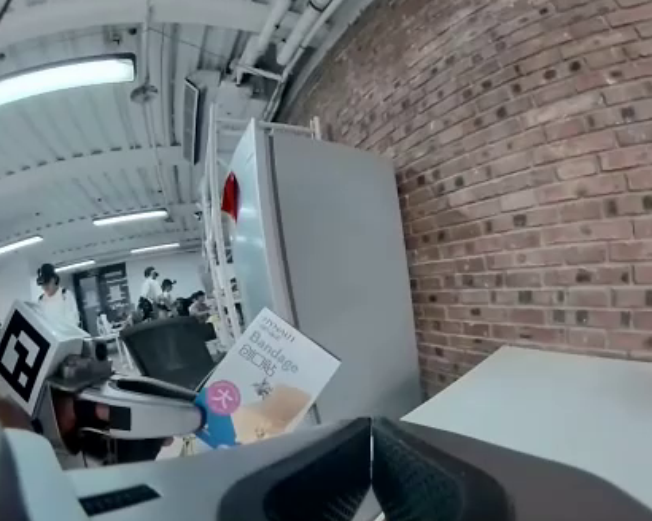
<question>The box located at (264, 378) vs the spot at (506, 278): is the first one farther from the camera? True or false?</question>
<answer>False</answer>
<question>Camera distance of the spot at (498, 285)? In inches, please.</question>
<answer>25.3in from the camera.</answer>
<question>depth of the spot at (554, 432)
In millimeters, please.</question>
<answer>Maybe 226mm.</answer>
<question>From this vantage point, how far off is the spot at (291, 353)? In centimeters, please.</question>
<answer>Depth: 19.8cm.</answer>
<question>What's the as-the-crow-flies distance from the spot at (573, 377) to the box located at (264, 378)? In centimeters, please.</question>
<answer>About 66.7cm apart.</answer>
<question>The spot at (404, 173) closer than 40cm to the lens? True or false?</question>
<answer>False</answer>
